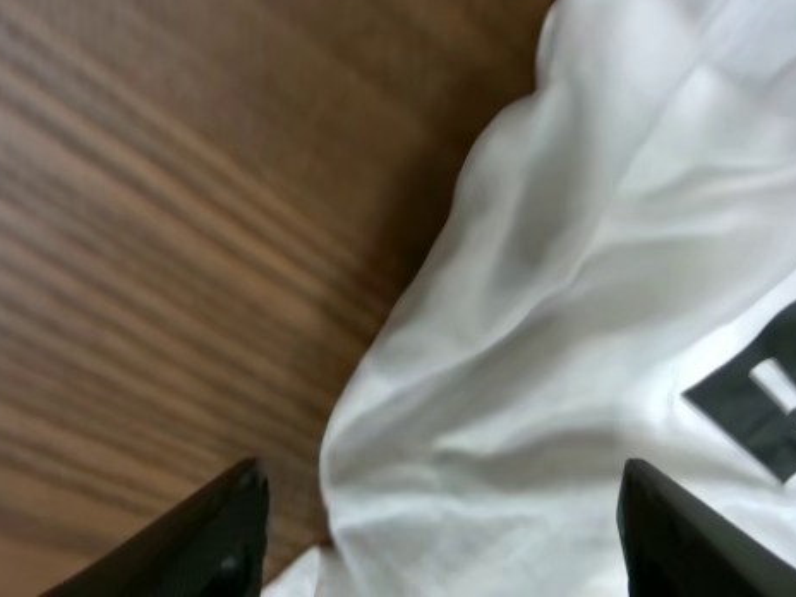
The lateral and vertical move bringing the gripper in line with the white cloth @ (666, 210) is 5.7 cm to the right and 2.8 cm up.
Ignoring sideways offset, the white cloth @ (666, 210) is ahead of the fingertips along the gripper's axis by 6.7 cm.
